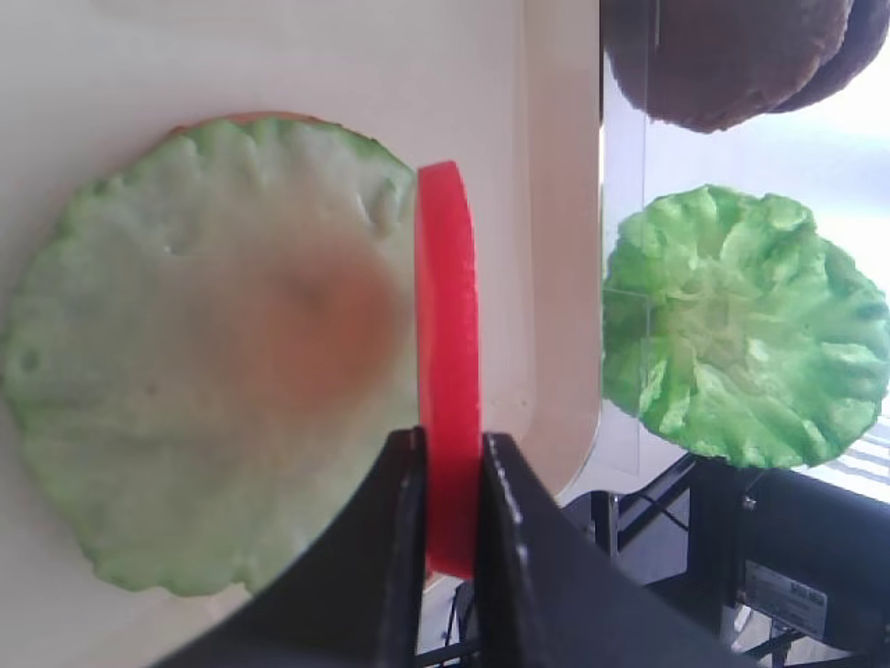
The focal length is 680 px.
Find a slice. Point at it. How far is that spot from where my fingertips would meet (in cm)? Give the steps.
Where the fingertips would meet: at (452, 461), depth ≈ 12.1 cm
Slice: at (448, 334), depth ≈ 9.6 cm
Ahead = object depth − fingertip depth = 9.6 − 12.1 = -2.5 cm
Right of the fingertips ≈ -0.1 cm
Down from the fingertips ≈ -2.4 cm
Distance = √(ahead² + right² + down²) = √((-2.5)² + (-0.1)² + (-2.4)²) = 3.5 cm
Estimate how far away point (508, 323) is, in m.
0.253
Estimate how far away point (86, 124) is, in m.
0.144
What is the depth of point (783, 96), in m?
0.202
